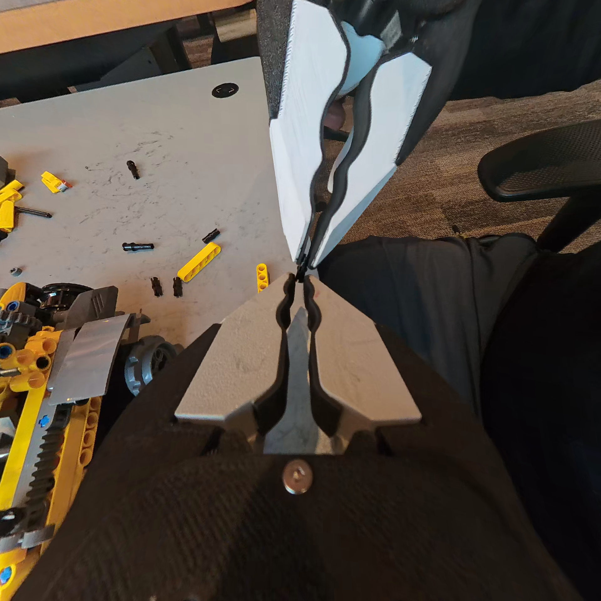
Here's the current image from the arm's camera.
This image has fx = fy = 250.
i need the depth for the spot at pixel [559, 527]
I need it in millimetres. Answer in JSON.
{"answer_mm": 158}

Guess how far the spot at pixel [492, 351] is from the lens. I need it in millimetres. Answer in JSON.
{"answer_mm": 230}

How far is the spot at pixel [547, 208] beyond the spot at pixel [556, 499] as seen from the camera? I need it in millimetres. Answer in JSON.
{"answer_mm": 858}

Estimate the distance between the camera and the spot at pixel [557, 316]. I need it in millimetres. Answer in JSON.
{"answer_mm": 178}

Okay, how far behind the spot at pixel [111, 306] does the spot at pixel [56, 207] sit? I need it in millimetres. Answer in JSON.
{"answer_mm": 90}

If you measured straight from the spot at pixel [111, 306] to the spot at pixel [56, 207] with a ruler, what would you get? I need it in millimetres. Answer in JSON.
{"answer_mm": 181}

